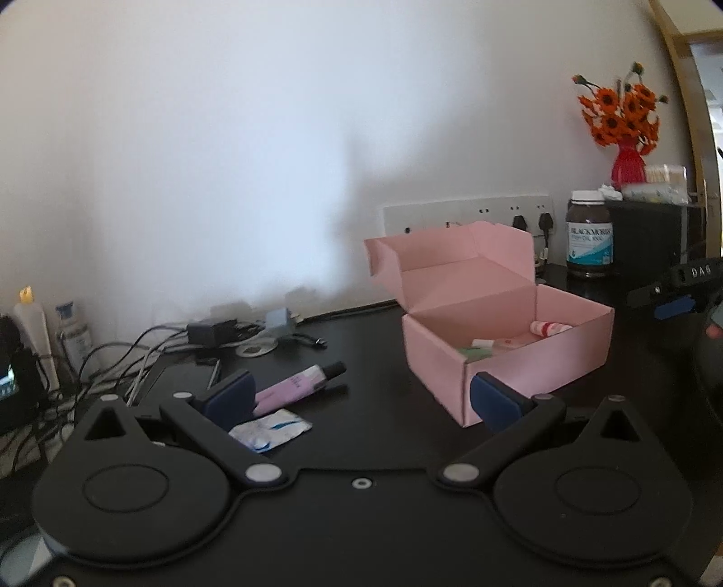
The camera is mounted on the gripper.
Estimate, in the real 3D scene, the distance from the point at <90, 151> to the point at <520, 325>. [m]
The distance is about 0.710 metres.
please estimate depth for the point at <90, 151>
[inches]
Around 15.6 inches.
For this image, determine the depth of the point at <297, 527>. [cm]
Depth: 4.5 centimetres.
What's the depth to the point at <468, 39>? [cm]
Maybe 54.7 centimetres.
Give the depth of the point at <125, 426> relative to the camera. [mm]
That's 67 millimetres.
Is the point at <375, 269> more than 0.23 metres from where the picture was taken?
Yes.
